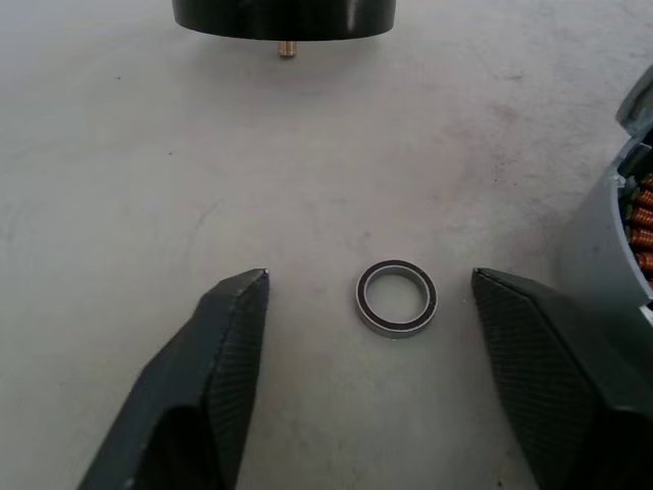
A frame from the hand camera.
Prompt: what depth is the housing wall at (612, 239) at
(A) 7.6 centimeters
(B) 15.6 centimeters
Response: A

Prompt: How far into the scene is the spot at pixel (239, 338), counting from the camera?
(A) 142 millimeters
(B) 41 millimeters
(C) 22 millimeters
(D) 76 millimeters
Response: D

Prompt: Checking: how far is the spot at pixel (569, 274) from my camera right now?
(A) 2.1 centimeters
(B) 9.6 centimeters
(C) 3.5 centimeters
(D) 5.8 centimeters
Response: B

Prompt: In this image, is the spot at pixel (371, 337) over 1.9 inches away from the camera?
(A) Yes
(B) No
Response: A

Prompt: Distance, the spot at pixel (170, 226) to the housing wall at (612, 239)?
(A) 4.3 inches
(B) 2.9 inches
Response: A

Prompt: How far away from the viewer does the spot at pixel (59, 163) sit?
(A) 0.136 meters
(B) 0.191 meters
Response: A

